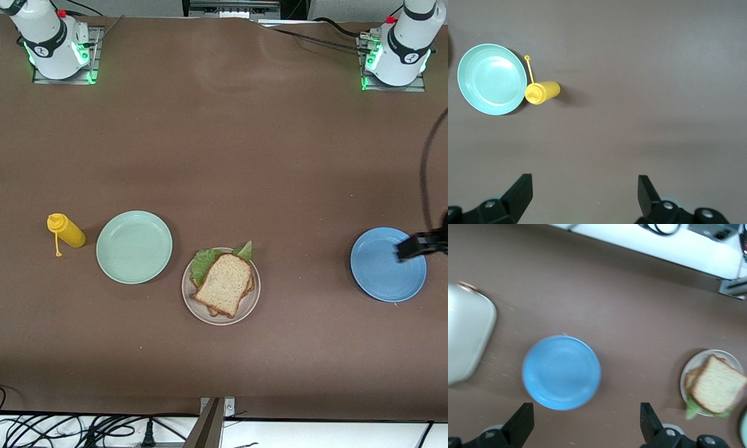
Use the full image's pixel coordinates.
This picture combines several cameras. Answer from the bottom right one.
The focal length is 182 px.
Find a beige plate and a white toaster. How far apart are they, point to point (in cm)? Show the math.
Beige plate: at (699, 360), depth ≈ 53.1 cm
White toaster: at (467, 341), depth ≈ 38.0 cm
Offset across the image ≈ 57.8 cm
Depth offset = 53.1 - 38.0 = 15.1 cm
Distance = √(offset across the image² + depth offset²) = √(57.8² + 15.1²) = 59.7 cm
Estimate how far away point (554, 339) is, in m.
0.472
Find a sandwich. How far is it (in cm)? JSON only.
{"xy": [717, 385], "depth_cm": 51.0}
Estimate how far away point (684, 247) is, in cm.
51.3
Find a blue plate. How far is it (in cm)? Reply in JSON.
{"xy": [561, 372], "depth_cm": 49.1}
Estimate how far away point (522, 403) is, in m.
0.492
